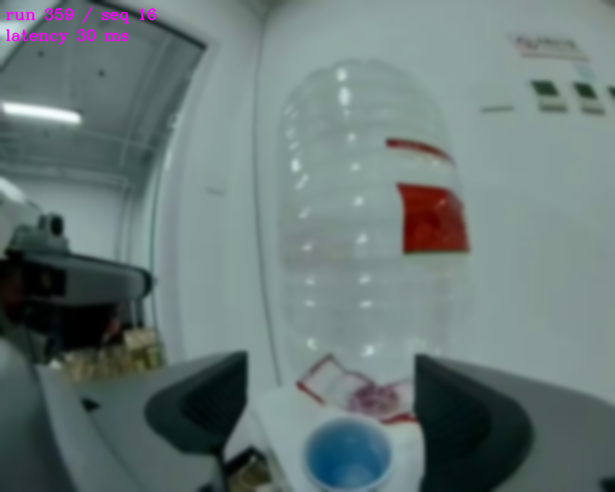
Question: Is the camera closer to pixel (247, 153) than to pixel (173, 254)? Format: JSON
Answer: {"value": false}

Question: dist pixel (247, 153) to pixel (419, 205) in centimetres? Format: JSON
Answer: {"value_cm": 83.0}

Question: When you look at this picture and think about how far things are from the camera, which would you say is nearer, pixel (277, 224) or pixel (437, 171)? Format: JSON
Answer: {"value": "pixel (437, 171)"}

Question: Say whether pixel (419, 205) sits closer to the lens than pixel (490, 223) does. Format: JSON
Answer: {"value": true}

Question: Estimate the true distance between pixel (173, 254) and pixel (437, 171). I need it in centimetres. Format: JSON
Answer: {"value_cm": 81.9}

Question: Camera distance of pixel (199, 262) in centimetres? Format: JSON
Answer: {"value_cm": 73.8}

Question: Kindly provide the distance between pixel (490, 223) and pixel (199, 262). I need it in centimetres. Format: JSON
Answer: {"value_cm": 93.1}

